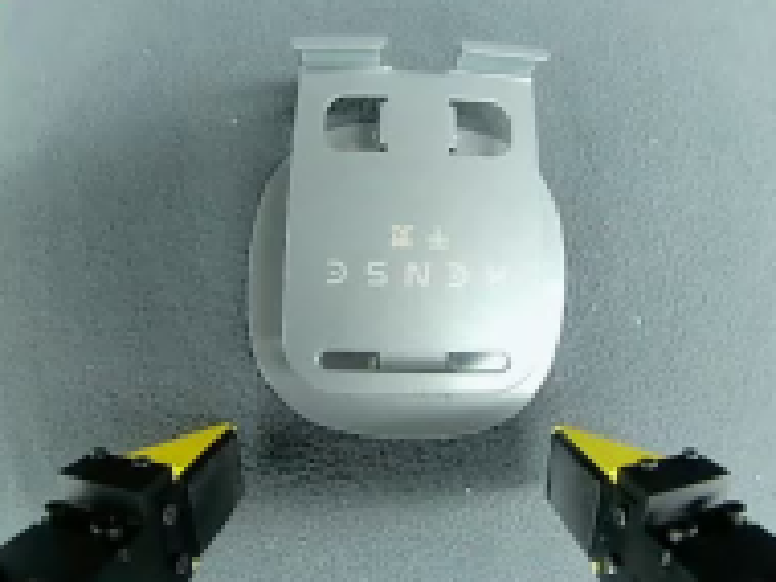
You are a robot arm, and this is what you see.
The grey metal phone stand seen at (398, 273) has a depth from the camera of 4 inches.
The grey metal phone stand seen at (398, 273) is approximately 3 inches in width.
